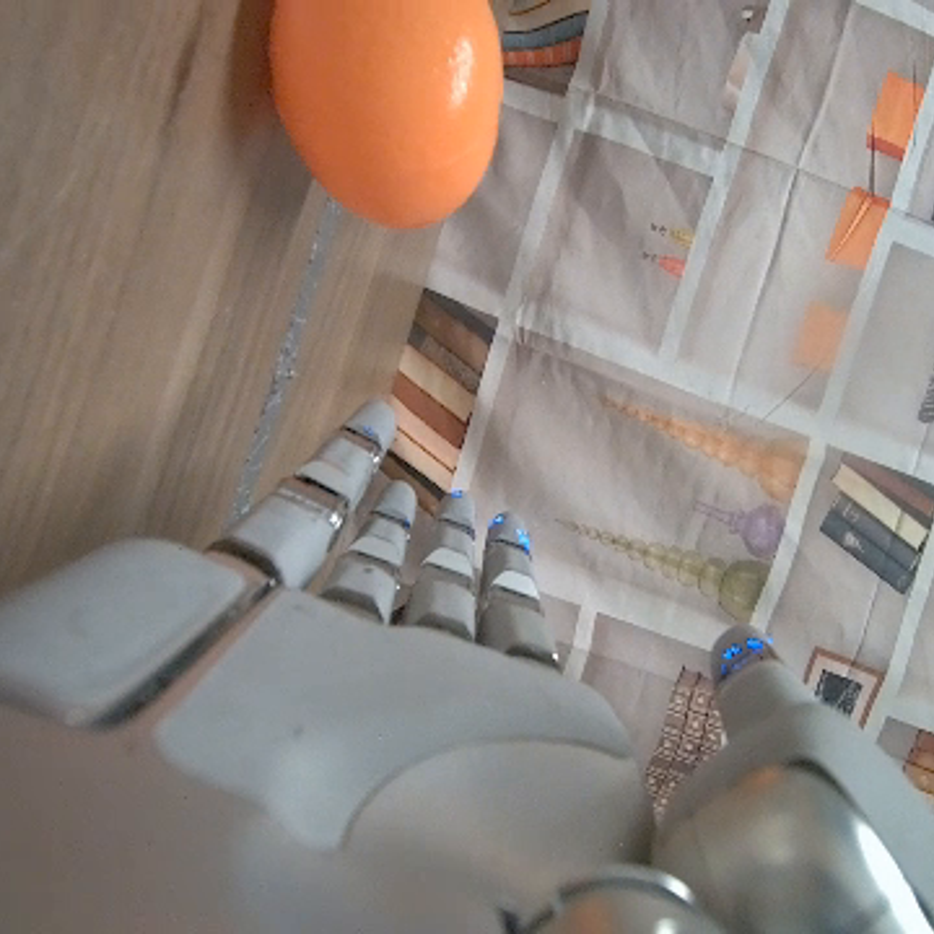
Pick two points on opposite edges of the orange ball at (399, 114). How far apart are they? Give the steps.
Actual size ≈ 6.6 cm
Endpoints: (281, 114), (499, 114)
Size in the image = 499 - 281 = 218 px
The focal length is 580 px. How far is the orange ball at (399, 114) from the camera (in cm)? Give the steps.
Depth = focal length × actual size / size in the image = 580 × 6.6 / 218 = 17.6 cm
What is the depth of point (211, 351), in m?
0.203
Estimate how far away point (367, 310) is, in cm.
37.1
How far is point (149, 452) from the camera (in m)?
0.185
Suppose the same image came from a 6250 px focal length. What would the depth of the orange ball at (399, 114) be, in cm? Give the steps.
Depth = focal length × actual size / size in the image = 6250 × 6.6 / 218 = 189.2 cm
